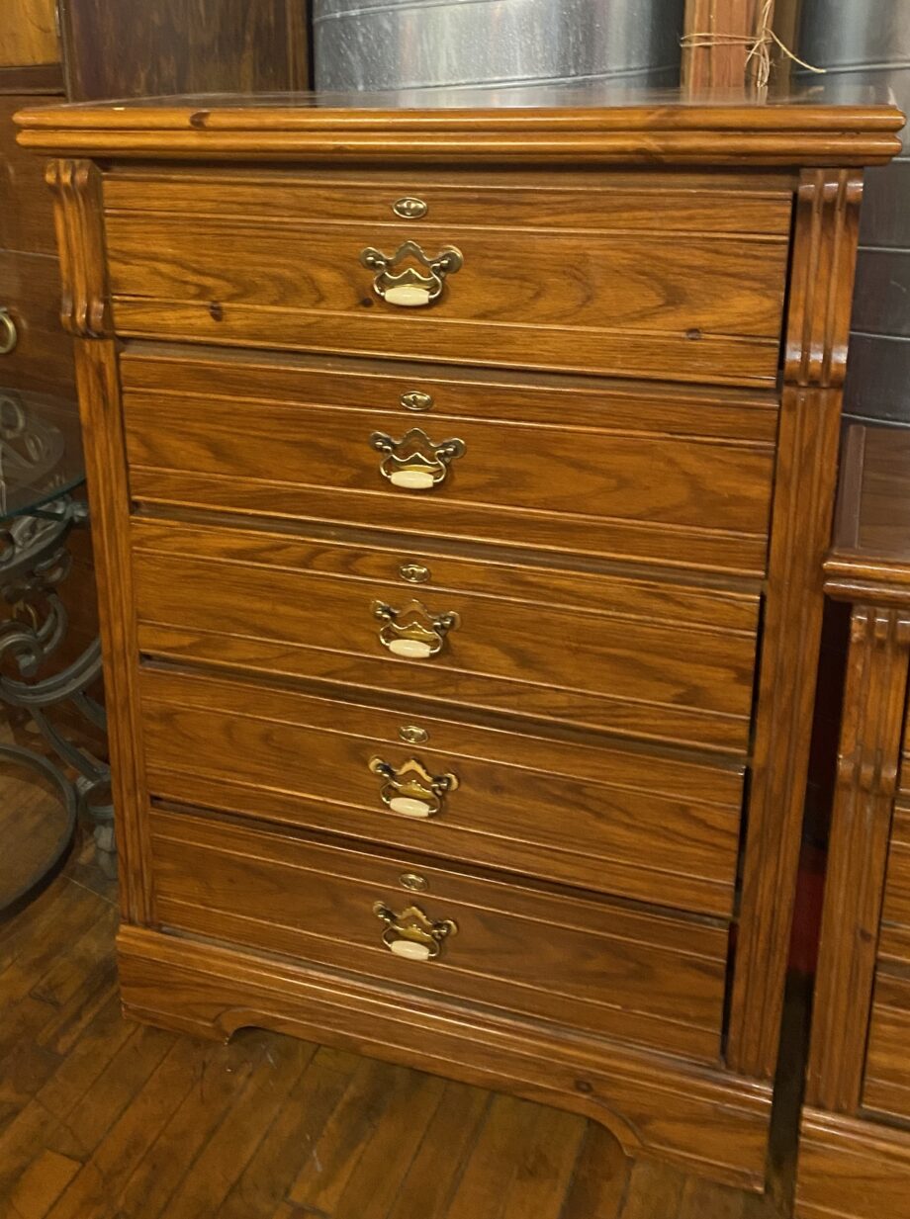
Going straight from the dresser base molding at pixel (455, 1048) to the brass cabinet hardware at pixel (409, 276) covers 1.0m.
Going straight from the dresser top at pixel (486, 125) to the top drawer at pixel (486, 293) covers 0.2m.
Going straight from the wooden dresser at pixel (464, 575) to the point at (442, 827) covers 0.3m.
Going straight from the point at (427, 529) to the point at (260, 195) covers 0.4m.
